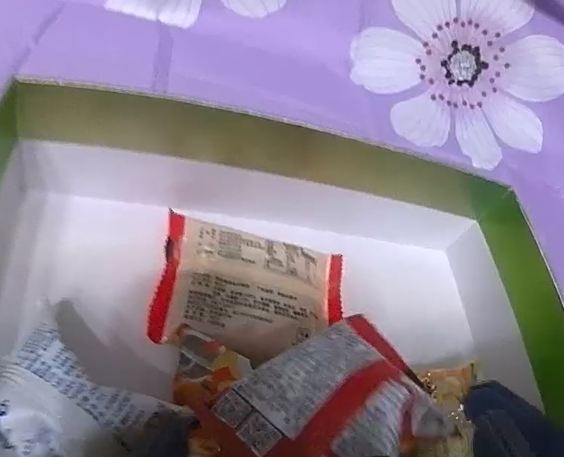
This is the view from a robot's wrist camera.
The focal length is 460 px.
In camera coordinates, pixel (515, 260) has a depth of 24 centimeters.
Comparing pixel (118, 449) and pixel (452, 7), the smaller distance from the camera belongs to pixel (118, 449).
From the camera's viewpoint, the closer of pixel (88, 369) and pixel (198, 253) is pixel (88, 369).
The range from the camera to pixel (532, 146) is 44 centimeters.
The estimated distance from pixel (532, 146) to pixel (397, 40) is 18 centimeters.
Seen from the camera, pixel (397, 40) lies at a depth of 41 centimeters.
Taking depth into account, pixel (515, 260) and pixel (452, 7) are 29 centimeters apart.
